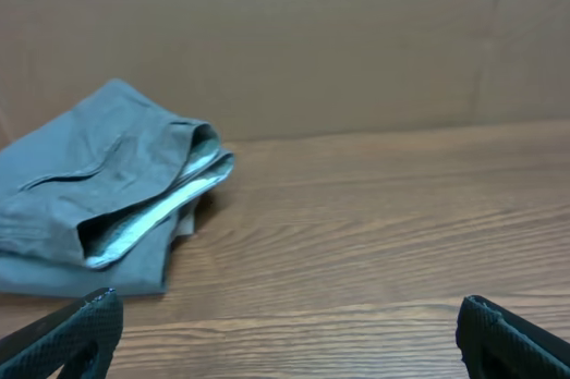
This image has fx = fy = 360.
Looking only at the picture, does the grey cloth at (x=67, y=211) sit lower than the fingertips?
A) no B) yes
A)
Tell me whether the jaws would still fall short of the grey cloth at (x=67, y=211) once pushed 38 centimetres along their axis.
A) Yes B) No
B)
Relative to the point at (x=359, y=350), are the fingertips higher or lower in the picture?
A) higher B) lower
A)
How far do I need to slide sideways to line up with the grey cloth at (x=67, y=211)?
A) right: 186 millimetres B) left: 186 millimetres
B)
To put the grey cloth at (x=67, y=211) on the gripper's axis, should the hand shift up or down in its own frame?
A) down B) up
A)
